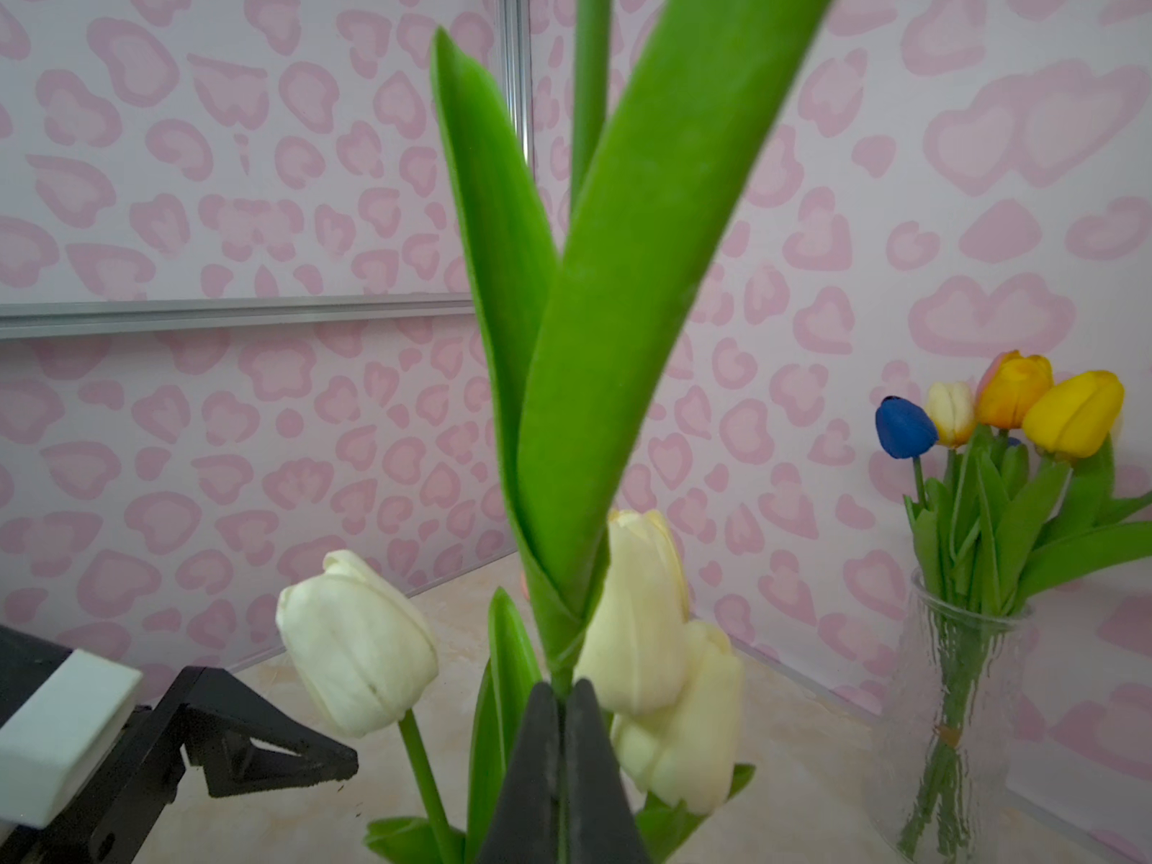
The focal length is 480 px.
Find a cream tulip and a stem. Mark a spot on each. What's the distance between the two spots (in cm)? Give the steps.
Cream tulip: pixel (357, 637), depth ≈ 11.9 cm
Stem: pixel (410, 733), depth ≈ 13.8 cm
Offset in the image plane ≈ 3.4 cm
Depth offset = 13.8 − 11.9 = 1.9 cm
Distance = √(offset in the image plane² + depth offset²) = √(3.4² + 1.9²) = 3.9 cm
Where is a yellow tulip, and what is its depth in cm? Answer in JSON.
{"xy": [1068, 424], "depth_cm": 26.0}
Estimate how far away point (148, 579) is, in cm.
57.8
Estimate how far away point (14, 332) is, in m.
0.448
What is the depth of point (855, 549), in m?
0.497
